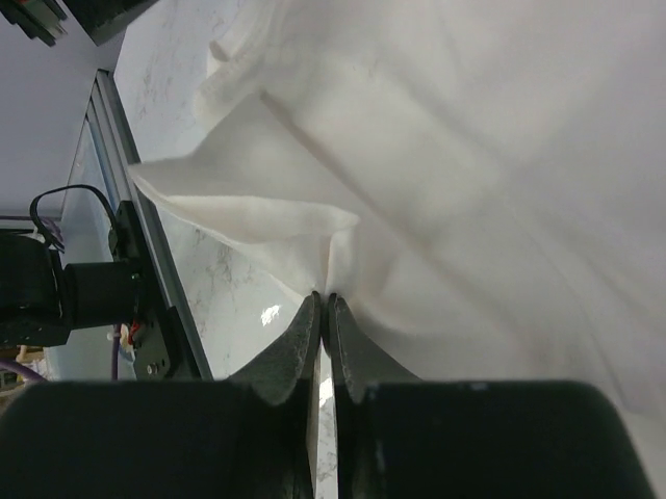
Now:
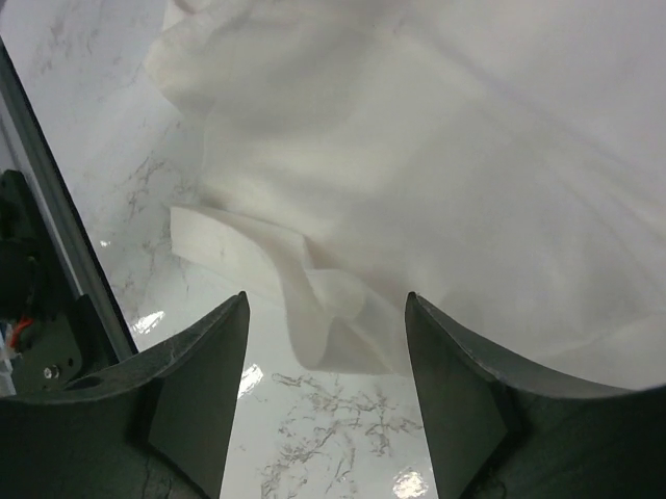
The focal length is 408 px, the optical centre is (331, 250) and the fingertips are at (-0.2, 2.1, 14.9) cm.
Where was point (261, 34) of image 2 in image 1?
[274, 79]
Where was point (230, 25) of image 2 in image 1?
[251, 70]
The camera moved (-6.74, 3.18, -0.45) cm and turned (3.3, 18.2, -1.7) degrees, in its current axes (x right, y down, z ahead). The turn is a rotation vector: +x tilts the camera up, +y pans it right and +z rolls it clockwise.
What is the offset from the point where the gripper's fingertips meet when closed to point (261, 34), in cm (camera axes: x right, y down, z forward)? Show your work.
Same point in image 1: (274, 79)
Lens distortion: small
With the camera's turn undone = (274, 79) rotated by (-3.3, -18.2, 1.7) degrees = (139, 87)
Parallax in x = 139 - 261 = -122 px
Pixels from centre = 139 - 331 = -192 px
Depth = (focal length * move right - pixels from centre * move ahead) / parallax = (408 * (-6.74) - (-192) * (-0.45)) / (-122) = (-2749.92 - 86.4) / (-122) = -2836.32 / (-122) = 23.2 cm
Right of the camera = (x - centre x) * depth / focal length = (261 - 331) * 23.2 / 408 = -4.0 cm
Down from the camera = (y - centre y) * depth / focal length = (34 - 250) * 23.2 / 408 = -12.3 cm
Offset = (right, down, depth) - fingertips = (-4.0, -12.3, 23.2) - (-0.2, 2.1, 14.9) = (-3.8, -14.4, 8.3) cm
Would the fingertips close on that exact spot? no
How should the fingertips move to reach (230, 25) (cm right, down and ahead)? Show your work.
Same point in image 1: (251, 70)
Lens distortion: small
With the camera's turn undone = (251, 70) rotated by (-3.3, -18.2, 1.7) degrees = (112, 73)
Parallax in x = 112 - 230 = -118 px
Pixels from centre = 112 - 331 = -219 px
Depth = (focal length * move right - pixels from centre * move ahead) / parallax = (408 * (-6.74) - (-219) * (-0.45)) / (-118) = (-2749.92 - 98.55) / (-118) = -2848.47 / (-118) = 24.1 cm
Right of the camera ~ -6.0 cm
Down from the camera ~ -13.4 cm
Offset = (right, down, depth) - fingertips = (-6.0, -13.4, 24.1) - (-0.2, 2.1, 14.9) = (-5.8, -15.5, 9.2) cm
Would the fingertips close on that exact spot? no
